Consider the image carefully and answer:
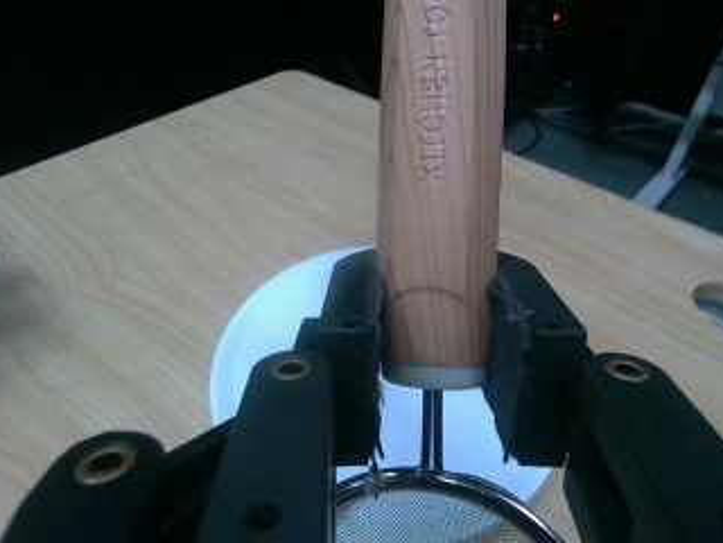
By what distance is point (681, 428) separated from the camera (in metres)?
0.057

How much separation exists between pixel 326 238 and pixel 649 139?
1712 millimetres

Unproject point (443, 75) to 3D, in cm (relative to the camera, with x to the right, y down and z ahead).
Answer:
(1.5, -3.5, 8.8)

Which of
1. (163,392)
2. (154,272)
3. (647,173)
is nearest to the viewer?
(163,392)

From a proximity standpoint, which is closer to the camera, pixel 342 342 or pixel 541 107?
pixel 342 342

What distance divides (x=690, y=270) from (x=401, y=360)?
36.8 cm

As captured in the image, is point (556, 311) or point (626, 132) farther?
point (626, 132)

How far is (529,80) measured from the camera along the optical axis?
5.782ft

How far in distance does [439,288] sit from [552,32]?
196.9 cm

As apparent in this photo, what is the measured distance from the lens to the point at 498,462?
0.818 feet

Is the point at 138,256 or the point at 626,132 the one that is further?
the point at 626,132

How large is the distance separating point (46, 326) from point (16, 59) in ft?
3.346

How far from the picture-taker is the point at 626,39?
148.6 centimetres

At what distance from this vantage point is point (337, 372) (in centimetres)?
7.6

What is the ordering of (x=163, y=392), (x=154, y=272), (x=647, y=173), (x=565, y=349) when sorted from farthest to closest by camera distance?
(x=647, y=173) → (x=154, y=272) → (x=163, y=392) → (x=565, y=349)

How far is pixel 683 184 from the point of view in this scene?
148.8 cm

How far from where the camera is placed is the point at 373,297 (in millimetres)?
86

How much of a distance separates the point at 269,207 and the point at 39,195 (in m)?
0.204

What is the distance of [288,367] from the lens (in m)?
0.073

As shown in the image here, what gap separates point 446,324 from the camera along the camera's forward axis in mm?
91

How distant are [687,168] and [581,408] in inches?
70.17

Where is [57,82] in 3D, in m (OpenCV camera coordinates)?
(-0.690, -0.429, 1.136)

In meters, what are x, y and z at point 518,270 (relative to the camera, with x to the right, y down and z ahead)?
(0.031, 0.000, 0.095)
